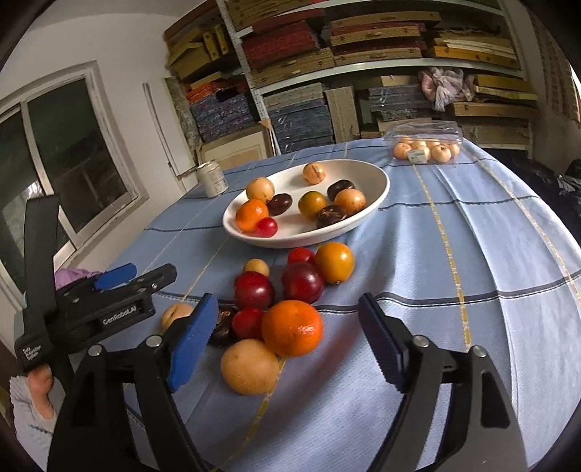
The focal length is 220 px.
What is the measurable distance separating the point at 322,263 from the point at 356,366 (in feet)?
0.316

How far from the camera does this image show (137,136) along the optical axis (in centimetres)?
114.3

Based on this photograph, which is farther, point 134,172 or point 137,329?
point 134,172

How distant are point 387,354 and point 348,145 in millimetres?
613

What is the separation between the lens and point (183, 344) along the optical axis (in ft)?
0.242

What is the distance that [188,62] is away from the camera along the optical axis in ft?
3.889

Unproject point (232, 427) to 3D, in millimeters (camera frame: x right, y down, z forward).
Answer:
(-40, 140, 118)

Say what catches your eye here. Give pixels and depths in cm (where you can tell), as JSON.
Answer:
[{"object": "orange", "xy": [292, 327], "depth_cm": 14.5}, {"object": "white plate", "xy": [378, 195]}]

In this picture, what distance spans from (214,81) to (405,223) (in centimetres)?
181.0

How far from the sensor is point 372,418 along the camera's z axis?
0.326 ft

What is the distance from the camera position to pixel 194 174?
1627 mm

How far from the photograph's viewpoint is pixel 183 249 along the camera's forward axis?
0.368 metres

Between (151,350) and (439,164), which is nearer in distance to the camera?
(151,350)

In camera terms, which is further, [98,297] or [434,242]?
[434,242]

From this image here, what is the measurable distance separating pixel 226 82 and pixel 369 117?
118.2cm

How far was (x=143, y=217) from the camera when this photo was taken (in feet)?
4.002

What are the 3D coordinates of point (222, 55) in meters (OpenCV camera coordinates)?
(-0.457, -1.305, 1.139)

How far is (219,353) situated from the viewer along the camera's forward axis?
0.590ft
